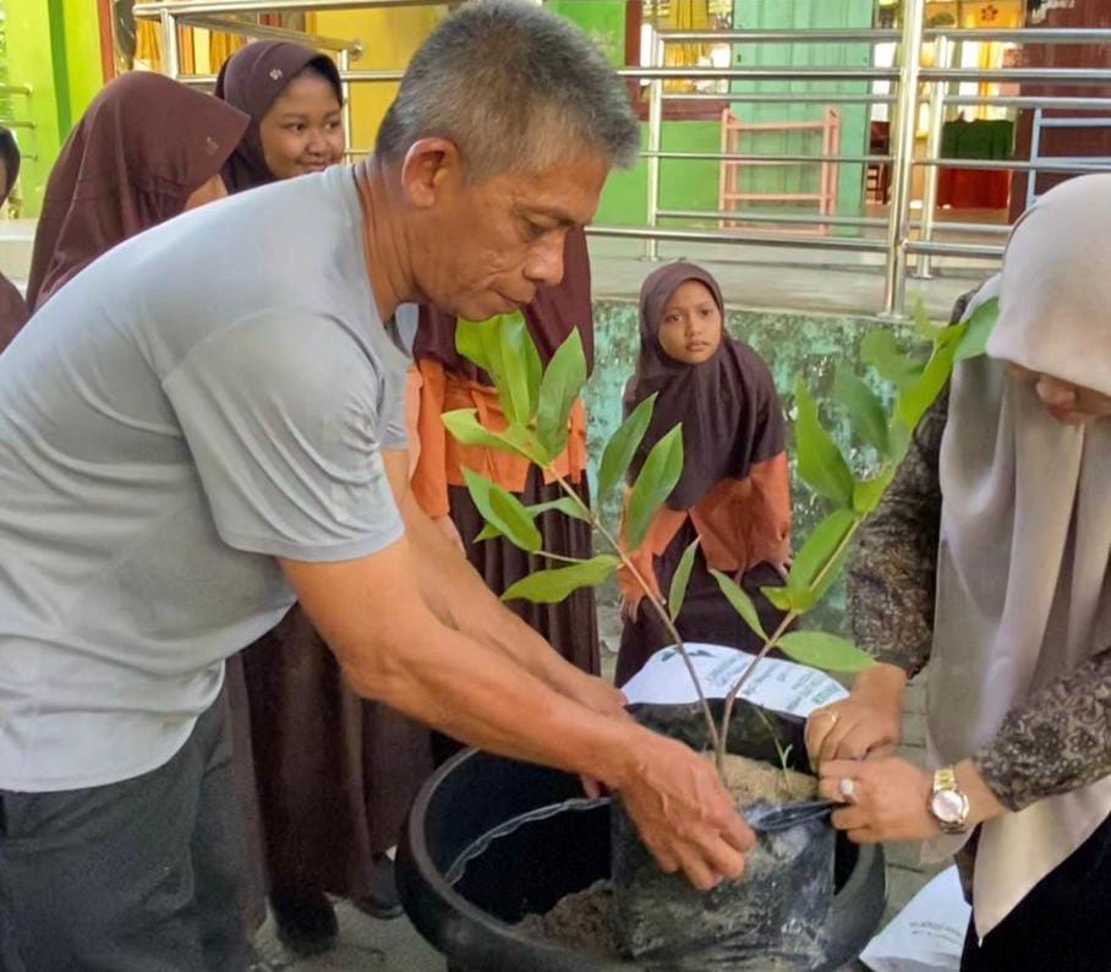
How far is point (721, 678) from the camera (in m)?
1.332
